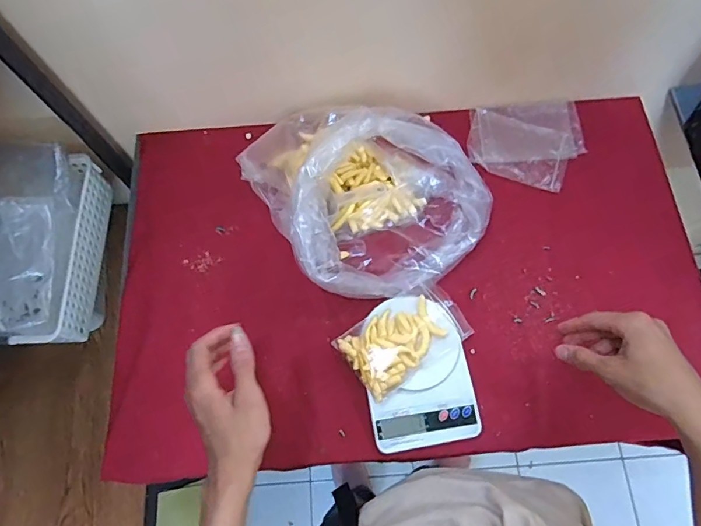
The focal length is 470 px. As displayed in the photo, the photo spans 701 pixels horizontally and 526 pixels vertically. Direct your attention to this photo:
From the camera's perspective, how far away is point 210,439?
43.4cm

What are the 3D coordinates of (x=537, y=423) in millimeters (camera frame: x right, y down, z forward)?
(231, 197, 574)

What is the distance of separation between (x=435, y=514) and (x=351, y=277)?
0.268 meters

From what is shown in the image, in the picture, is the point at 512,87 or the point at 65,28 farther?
the point at 512,87

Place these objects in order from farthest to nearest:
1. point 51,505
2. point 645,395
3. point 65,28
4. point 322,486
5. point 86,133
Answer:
point 322,486
point 51,505
point 86,133
point 65,28
point 645,395

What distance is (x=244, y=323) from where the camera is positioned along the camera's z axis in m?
0.639

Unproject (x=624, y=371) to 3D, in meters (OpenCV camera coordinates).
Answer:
(0.257, 0.102, 0.437)

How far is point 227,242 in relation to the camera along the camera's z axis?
668mm

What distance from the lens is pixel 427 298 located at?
1.951 feet

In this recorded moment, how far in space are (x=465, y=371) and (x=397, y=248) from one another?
186 mm

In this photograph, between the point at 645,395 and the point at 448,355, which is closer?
the point at 645,395

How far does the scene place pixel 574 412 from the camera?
57.5 cm

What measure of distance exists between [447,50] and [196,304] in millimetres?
533

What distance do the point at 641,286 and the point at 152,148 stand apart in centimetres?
73.4

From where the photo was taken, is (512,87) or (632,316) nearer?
(632,316)

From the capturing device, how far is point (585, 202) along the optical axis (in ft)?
2.211

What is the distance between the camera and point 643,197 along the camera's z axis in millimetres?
674

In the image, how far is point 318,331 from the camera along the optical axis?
2.046 feet

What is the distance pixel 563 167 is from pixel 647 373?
0.365 metres

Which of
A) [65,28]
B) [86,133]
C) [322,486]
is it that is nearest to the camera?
[65,28]

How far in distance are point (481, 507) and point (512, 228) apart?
37.1 centimetres

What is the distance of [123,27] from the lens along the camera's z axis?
60.6 centimetres

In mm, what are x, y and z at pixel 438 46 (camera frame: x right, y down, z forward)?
(135, -330, 711)
